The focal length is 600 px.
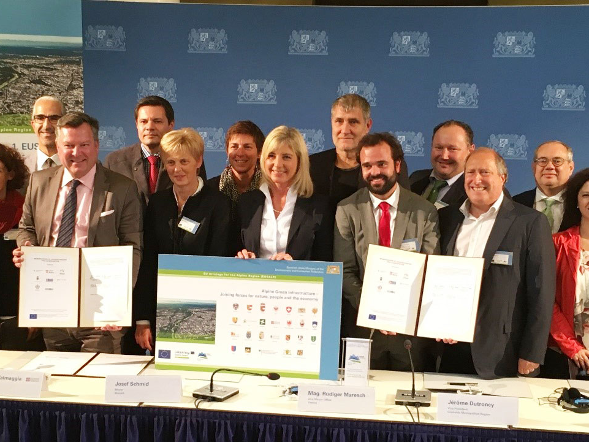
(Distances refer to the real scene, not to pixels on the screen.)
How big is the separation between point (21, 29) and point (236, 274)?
10.3ft

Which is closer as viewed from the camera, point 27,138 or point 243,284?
point 243,284

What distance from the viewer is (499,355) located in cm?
305

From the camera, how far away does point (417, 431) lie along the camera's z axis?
2463 mm

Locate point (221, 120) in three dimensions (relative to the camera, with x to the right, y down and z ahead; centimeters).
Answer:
(-58, -79, 474)

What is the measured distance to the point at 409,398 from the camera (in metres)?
2.68

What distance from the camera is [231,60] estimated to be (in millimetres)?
4668

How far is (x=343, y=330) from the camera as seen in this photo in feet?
11.3

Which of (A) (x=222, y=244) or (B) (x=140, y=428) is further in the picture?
(A) (x=222, y=244)

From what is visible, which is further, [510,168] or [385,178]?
[510,168]

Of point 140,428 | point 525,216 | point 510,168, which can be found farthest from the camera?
point 510,168

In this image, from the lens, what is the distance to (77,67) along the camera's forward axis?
474 cm

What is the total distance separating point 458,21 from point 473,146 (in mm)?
1011

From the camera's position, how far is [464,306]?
2.82 meters

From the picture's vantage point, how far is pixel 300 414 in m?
2.52

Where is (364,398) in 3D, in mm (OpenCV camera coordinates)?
(292, 741, 2523)

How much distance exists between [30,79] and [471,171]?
353 centimetres

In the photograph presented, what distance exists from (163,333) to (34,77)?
2.86 m

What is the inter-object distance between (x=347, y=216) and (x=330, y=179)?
0.82 m

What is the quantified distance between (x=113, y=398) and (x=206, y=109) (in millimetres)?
2693

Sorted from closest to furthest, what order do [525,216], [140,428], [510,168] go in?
[140,428] → [525,216] → [510,168]

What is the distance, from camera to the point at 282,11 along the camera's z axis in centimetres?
464

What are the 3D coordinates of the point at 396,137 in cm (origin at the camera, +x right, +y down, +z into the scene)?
(78, -64, 461)
